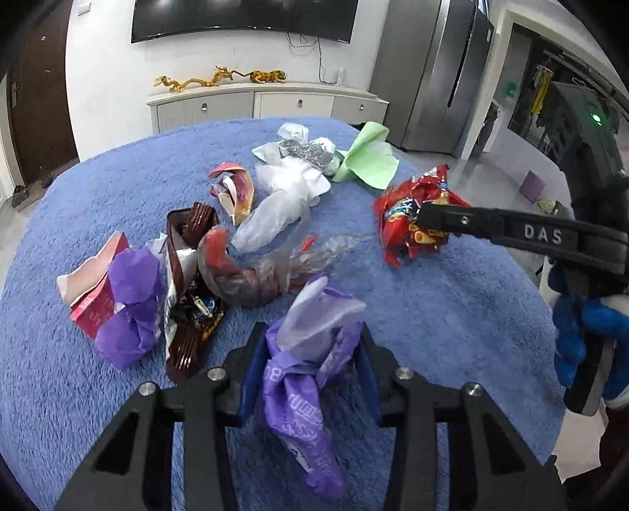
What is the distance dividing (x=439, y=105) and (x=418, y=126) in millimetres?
320

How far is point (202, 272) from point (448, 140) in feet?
8.689

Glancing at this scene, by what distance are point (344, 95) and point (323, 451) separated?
1.917m

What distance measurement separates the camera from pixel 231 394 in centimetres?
6.9

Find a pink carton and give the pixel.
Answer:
[91, 302]

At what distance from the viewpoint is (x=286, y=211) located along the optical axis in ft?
0.580

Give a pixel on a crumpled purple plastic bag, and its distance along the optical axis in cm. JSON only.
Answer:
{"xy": [302, 377], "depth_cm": 8.8}

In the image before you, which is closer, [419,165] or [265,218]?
[265,218]

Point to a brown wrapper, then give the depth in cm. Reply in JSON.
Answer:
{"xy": [188, 275], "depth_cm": 11.3}

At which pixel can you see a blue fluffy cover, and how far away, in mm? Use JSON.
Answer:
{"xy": [432, 314], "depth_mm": 155}

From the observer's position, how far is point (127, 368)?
3.72 inches

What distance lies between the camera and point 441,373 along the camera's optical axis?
0.124 meters

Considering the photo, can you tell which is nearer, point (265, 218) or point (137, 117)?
point (265, 218)

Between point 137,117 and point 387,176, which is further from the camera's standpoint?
point 137,117

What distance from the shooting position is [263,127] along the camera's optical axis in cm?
34.7

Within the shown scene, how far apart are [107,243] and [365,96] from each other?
2033 millimetres

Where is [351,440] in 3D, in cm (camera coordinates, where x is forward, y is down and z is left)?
(9.8, 8.9, -2.1)

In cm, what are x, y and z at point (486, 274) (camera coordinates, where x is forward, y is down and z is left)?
(19.3, 1.0, -17.3)

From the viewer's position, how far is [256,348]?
0.093m

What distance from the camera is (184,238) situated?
0.127m

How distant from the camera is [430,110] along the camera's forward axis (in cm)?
151.8
